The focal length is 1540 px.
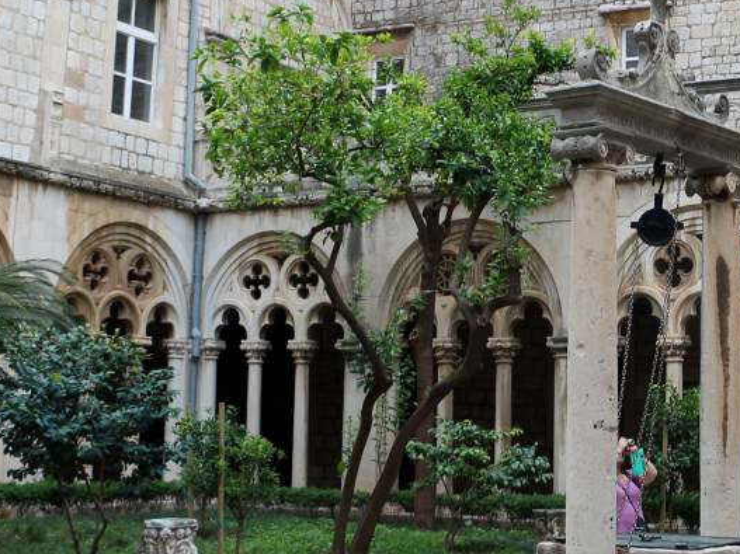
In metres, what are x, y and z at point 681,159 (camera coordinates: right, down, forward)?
(1.65, -0.62, 8.03)

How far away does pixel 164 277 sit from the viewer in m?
19.6

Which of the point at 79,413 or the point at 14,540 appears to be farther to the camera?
the point at 14,540

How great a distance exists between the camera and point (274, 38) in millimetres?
17588

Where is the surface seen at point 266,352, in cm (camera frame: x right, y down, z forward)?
(-126, 92, 1943)

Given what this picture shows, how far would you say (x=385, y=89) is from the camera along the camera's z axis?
70.2 ft

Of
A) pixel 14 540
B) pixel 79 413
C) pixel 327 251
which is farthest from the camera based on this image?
pixel 327 251

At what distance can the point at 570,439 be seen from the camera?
7.12 meters

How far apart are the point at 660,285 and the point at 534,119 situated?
2328 mm

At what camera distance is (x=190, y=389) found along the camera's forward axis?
1968 cm

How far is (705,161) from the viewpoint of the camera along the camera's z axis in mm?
8018

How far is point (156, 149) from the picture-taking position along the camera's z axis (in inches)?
781

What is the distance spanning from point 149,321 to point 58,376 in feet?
30.2

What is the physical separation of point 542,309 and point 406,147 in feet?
14.6

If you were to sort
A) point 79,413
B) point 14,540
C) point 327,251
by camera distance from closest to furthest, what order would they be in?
point 79,413 → point 14,540 → point 327,251

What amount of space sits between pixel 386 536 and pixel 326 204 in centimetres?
342

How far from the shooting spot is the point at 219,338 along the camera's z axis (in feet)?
65.5

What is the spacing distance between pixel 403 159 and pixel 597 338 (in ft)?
22.7

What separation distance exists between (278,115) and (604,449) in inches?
281

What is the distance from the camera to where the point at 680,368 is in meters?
15.3

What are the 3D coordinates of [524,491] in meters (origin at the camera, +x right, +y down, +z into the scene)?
(1.73, 2.40, 17.32)

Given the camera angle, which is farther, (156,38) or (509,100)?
(156,38)

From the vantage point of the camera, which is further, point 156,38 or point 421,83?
point 156,38
